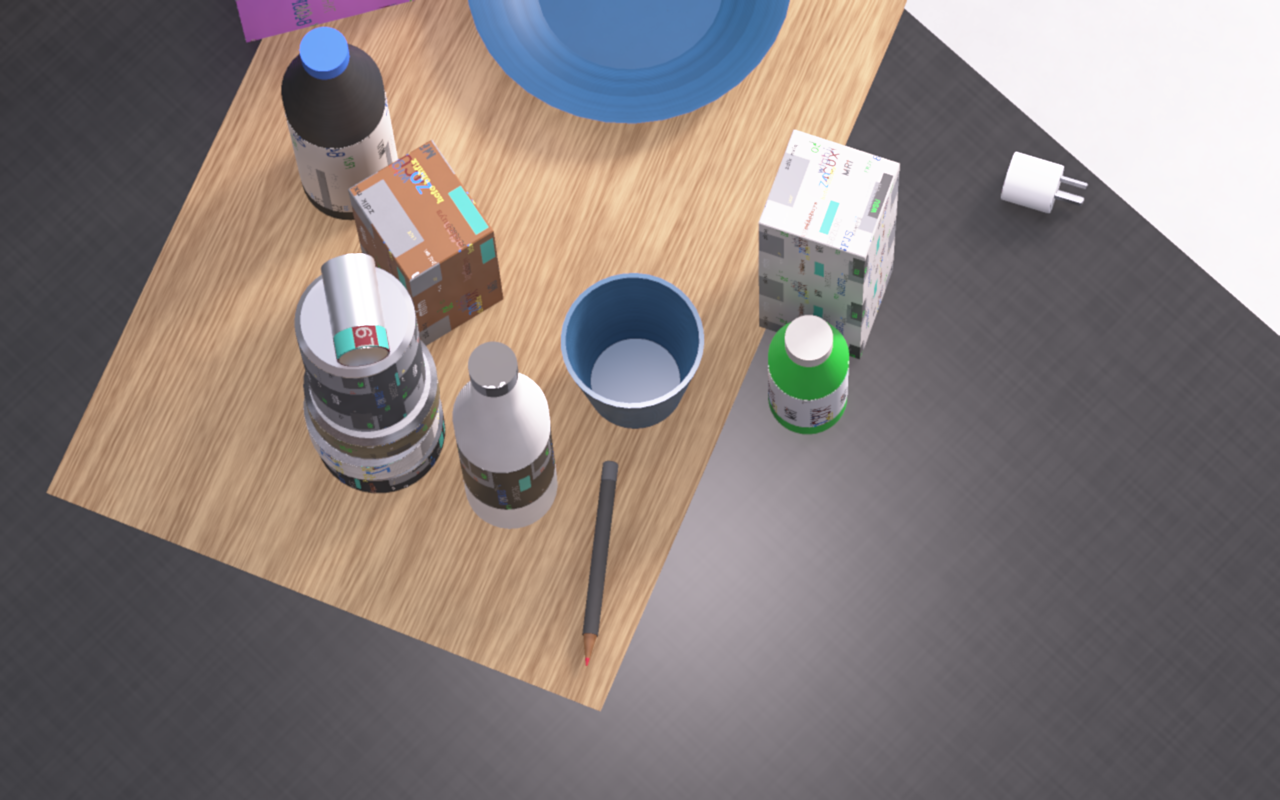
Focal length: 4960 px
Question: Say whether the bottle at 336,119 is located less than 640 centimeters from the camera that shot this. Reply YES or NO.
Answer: YES

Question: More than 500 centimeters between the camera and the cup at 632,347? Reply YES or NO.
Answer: NO

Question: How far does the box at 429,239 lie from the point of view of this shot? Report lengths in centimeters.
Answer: 314

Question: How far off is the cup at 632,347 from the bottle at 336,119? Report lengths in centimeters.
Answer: 26

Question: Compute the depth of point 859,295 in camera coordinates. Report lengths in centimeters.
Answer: 313

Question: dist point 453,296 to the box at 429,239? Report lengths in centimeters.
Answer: 7

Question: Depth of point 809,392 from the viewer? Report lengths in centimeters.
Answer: 315

